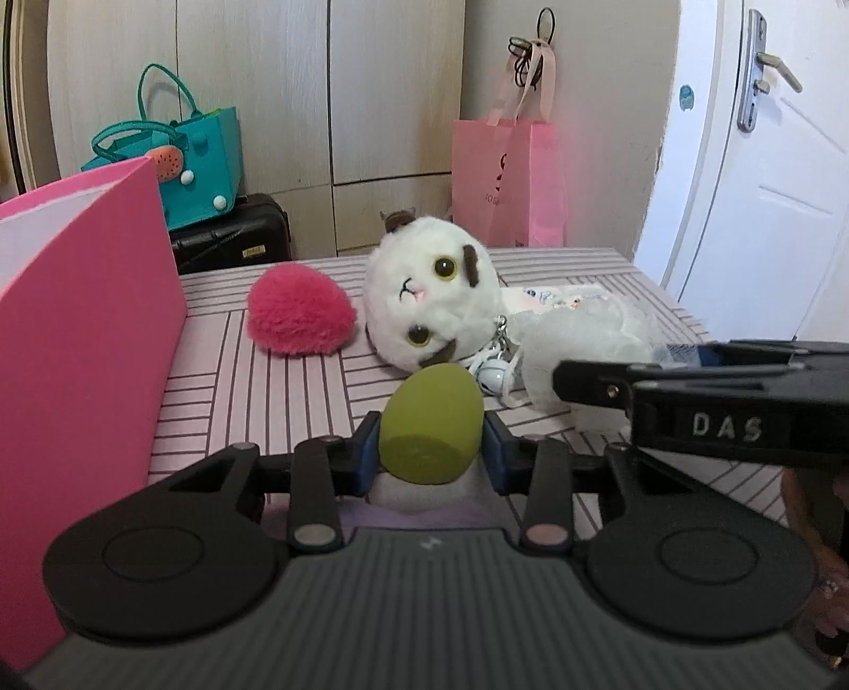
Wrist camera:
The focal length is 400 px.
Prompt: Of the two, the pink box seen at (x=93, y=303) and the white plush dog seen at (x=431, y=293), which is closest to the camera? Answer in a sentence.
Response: In the depth comparison of the pink box seen at (x=93, y=303) and the white plush dog seen at (x=431, y=293), the closer one is the pink box.

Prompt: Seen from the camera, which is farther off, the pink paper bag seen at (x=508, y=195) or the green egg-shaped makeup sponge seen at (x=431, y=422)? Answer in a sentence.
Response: Out of the pink paper bag seen at (x=508, y=195) and the green egg-shaped makeup sponge seen at (x=431, y=422), the one further from the camera is the pink paper bag.

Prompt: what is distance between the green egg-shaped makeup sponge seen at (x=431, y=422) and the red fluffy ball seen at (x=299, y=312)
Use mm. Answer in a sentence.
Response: Taking depth into account, the green egg-shaped makeup sponge seen at (x=431, y=422) and the red fluffy ball seen at (x=299, y=312) are 104 millimetres apart.

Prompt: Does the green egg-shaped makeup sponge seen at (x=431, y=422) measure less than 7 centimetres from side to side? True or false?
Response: True.

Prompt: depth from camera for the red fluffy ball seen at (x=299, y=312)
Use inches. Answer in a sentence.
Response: Relative to the camera, the red fluffy ball seen at (x=299, y=312) sits at a depth of 7.8 inches.

